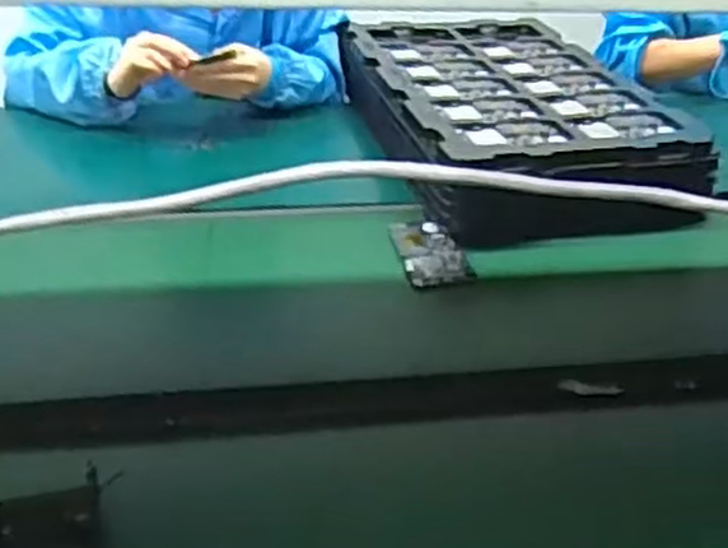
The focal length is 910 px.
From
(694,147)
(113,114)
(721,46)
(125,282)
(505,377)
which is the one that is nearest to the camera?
(505,377)

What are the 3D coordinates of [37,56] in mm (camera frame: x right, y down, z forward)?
(-424, -284, 1223)

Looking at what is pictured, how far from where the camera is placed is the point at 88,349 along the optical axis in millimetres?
856

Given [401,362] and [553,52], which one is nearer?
[401,362]

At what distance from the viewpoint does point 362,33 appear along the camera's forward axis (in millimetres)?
1367

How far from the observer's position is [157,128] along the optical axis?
1.265 meters

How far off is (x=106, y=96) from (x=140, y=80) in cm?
7.0

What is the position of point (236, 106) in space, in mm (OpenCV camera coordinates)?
(-180, -237, 1305)

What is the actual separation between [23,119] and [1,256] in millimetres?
427

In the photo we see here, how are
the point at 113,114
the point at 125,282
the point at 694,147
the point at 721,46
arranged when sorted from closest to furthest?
1. the point at 125,282
2. the point at 694,147
3. the point at 113,114
4. the point at 721,46

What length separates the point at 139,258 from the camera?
3.055 ft

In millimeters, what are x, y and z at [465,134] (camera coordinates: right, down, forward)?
(113, -155, 1009)

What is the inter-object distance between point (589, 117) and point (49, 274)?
627 mm

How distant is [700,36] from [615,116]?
380 mm

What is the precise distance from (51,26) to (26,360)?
2.005ft

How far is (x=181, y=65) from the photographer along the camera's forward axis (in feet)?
3.686

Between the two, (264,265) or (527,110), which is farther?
(527,110)

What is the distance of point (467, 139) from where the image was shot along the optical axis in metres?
0.994

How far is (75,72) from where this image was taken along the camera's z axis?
117.5 cm

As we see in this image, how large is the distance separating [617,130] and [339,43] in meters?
0.480

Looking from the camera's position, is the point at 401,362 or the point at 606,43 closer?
the point at 401,362

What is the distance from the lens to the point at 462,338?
1011mm

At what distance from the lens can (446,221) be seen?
98.1cm
